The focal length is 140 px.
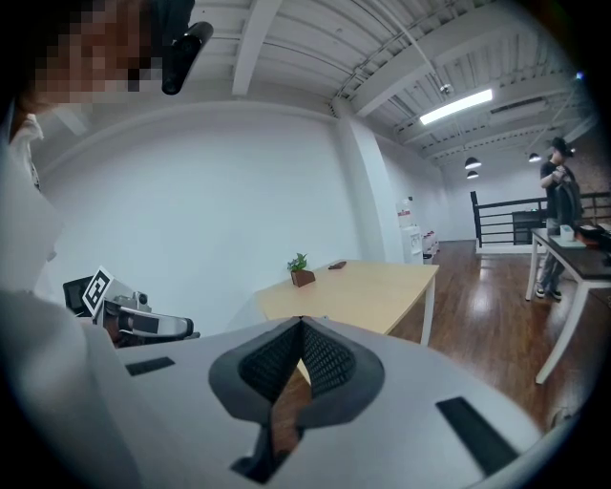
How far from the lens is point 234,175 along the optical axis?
42.10 inches

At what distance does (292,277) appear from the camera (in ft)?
3.561

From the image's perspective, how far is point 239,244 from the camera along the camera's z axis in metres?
1.088

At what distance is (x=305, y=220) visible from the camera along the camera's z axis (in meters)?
1.349

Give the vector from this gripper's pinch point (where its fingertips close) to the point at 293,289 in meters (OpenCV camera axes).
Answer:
(-0.068, 0.272, 0.904)

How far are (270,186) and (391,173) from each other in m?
2.122

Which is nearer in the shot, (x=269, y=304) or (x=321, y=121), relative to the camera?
(x=269, y=304)

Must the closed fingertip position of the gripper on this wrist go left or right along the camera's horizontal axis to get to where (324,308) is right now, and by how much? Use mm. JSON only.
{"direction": "right", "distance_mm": 107}

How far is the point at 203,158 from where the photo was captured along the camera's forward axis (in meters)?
0.952

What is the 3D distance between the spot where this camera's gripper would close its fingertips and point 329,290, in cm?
80.5

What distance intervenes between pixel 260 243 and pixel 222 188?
54.3 centimetres

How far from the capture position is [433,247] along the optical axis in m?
2.355

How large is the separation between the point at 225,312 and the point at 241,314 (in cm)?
12.6

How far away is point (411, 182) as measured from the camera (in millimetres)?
2415

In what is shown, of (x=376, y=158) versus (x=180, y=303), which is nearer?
(x=180, y=303)

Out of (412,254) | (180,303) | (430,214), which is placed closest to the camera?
(180,303)

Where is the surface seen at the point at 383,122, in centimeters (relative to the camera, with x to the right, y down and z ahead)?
(141.5, -217.9, 192.1)

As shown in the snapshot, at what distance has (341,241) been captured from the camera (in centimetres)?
153.2

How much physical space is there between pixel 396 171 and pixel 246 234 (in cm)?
267.7

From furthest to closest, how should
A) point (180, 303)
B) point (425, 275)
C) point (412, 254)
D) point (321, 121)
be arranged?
point (412, 254) → point (321, 121) → point (180, 303) → point (425, 275)

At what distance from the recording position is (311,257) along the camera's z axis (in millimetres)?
1363

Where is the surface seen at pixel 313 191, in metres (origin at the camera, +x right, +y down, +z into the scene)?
(0.097, -0.535, 1.394)

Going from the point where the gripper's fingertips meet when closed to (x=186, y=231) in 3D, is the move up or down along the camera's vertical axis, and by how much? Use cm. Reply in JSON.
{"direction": "up", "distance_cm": 15.3}

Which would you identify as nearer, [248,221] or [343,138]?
[248,221]

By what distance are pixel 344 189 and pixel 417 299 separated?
54.19 inches

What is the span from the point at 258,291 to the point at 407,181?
3103 mm

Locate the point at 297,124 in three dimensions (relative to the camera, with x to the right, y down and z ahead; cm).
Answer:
(-7.3, -133.6, 133.1)
